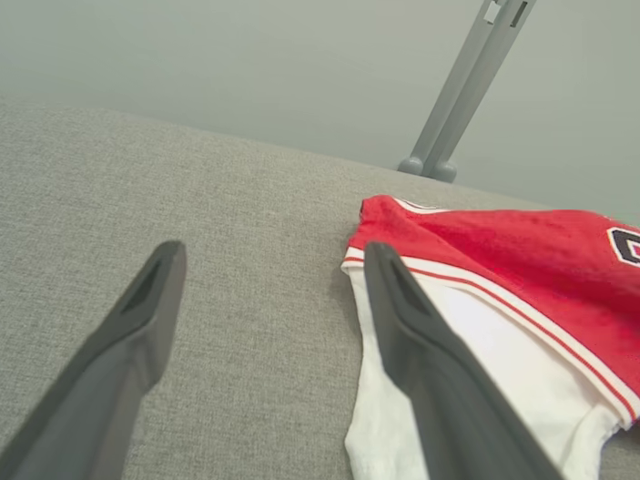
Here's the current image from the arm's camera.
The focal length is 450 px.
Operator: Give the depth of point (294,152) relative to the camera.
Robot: 39.6 cm
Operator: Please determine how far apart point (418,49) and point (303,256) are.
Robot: 47.6 cm
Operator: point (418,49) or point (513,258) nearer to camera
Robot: Point (513,258)
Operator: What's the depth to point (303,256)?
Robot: 27.7 cm
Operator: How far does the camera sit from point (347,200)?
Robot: 34.4 cm
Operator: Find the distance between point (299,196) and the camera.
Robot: 33.0 cm
